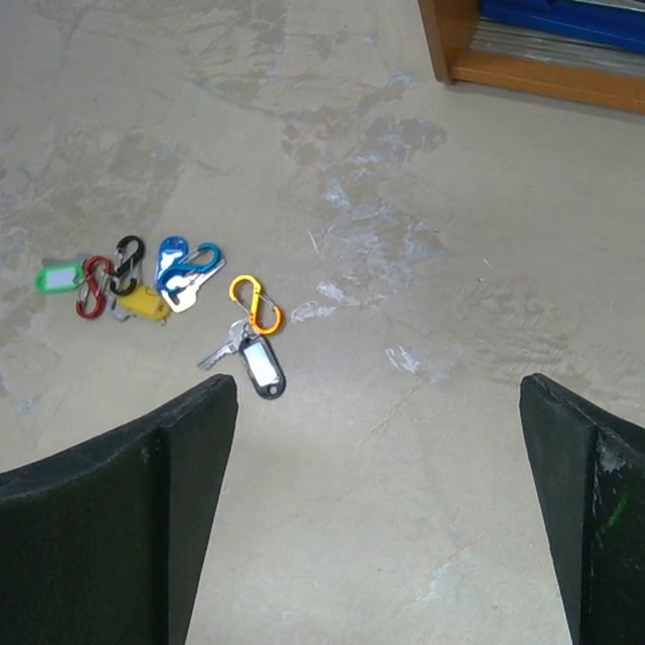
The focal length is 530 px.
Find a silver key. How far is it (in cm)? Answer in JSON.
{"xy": [239, 329], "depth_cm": 38.2}
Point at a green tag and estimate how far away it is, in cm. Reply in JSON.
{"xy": [57, 278], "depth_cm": 42.9}
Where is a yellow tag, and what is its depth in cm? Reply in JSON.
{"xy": [144, 303], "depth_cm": 40.2}
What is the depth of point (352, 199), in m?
0.381
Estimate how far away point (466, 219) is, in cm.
35.8
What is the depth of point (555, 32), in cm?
35.9
